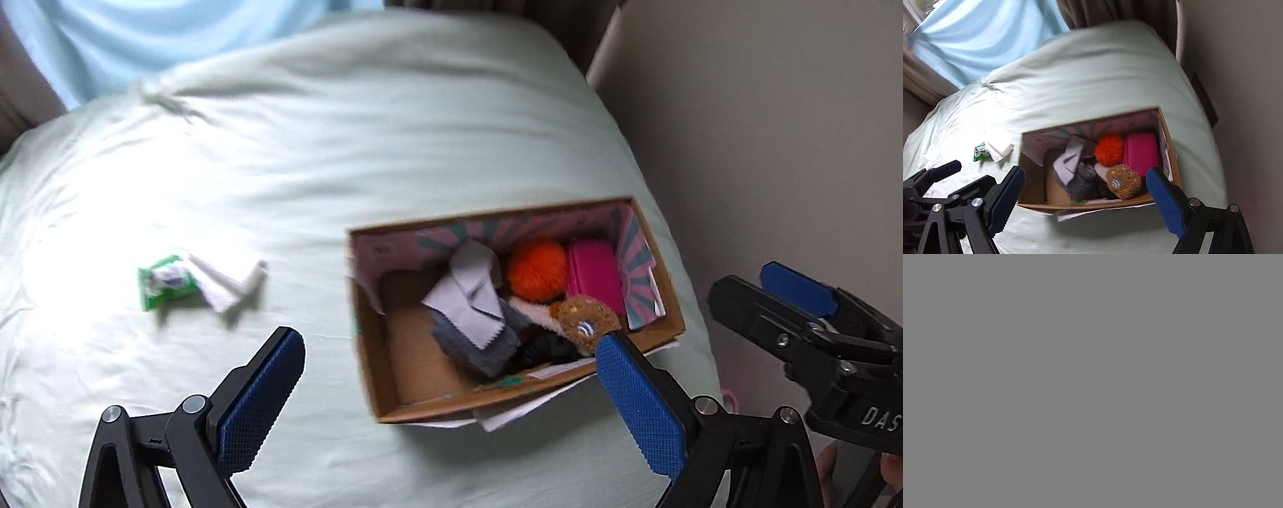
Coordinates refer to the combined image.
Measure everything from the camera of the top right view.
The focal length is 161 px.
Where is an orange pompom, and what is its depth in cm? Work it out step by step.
Position in the image: (1109, 150)
Endpoints: (1107, 166), (1110, 133)
Size in the image = √((1110 - 1107)² + (166 - 133)²) = 33 px
Physical size ≈ 7.0 cm
Distance = focal length · physical size / size in the image = 161 · 7.0 / 33 = 34.2 cm
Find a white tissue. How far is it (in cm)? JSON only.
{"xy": [1000, 151], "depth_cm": 45.6}
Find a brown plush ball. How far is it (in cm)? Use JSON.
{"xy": [1123, 181], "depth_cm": 25.7}
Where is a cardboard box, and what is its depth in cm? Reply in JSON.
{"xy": [1031, 181], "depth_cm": 33.9}
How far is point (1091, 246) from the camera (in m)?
0.28
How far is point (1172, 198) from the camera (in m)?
0.07
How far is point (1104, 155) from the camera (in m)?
0.33
